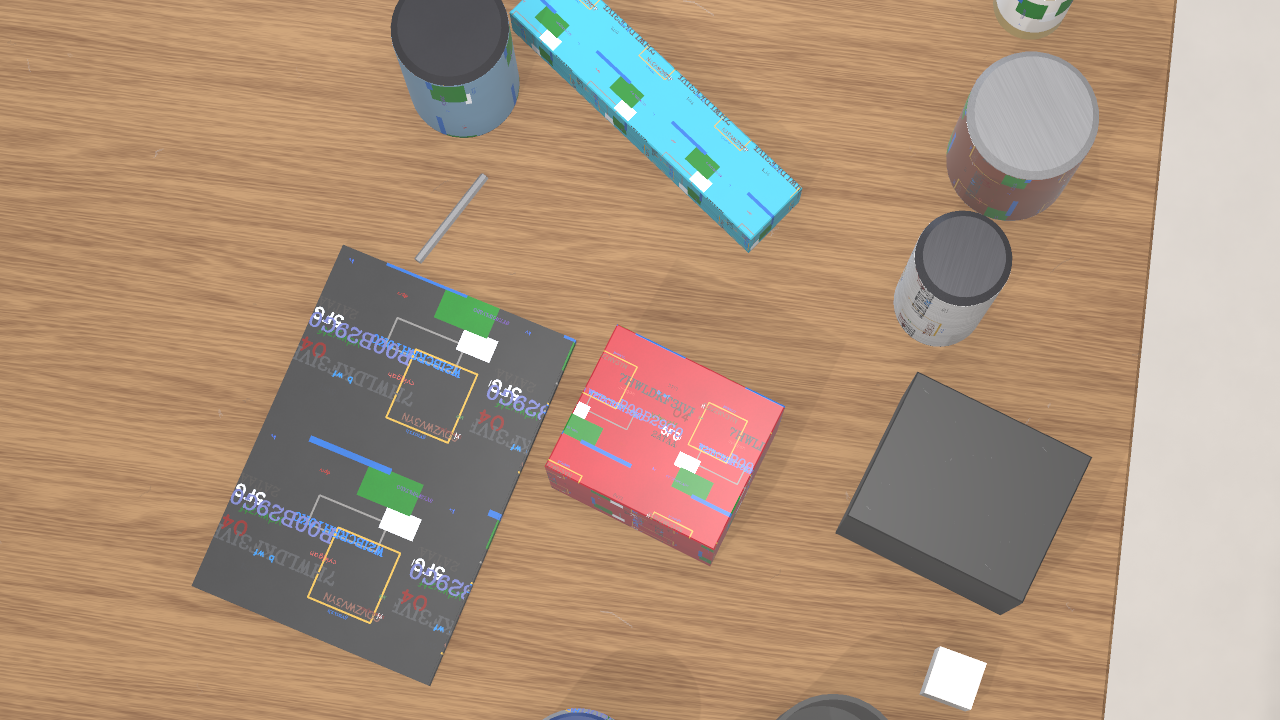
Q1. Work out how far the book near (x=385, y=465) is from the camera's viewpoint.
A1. Somewhere near 1.50 m.

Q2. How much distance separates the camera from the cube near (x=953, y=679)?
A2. The depth is 1.46 m.

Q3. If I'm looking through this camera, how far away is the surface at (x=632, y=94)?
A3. Somewhere near 1.51 m.

